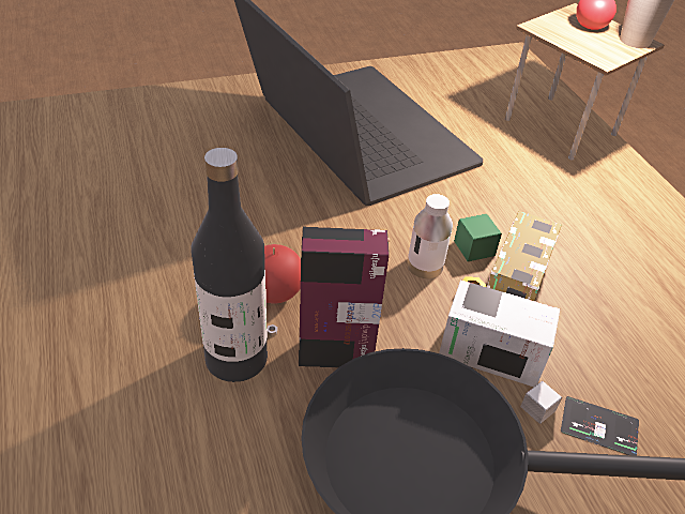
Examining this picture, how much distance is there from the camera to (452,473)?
758mm

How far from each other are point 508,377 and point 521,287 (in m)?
0.114

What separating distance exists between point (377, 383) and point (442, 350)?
9.8cm

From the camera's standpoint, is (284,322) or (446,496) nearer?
(446,496)

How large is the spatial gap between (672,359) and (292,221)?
1.810 ft

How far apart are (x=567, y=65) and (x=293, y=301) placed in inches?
86.20

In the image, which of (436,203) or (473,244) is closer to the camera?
(436,203)

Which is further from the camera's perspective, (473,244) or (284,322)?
(473,244)

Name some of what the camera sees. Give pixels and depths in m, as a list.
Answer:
- block [541, 402]: 0.801 m
- bottle [430, 238]: 0.922 m
- laptop [329, 123]: 1.027 m
- box [340, 293]: 0.763 m

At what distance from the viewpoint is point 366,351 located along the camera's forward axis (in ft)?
2.734

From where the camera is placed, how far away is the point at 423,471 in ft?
2.488

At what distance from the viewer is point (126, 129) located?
1.189m

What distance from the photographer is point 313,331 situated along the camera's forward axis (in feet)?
2.648

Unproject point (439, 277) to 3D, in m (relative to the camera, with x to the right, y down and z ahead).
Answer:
(0.136, 0.029, 0.977)

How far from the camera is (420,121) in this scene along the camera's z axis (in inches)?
48.68

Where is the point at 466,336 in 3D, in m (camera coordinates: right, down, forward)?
(0.148, 0.095, 0.835)

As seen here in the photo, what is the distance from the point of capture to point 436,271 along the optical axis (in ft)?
3.177

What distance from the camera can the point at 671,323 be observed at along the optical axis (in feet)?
3.085
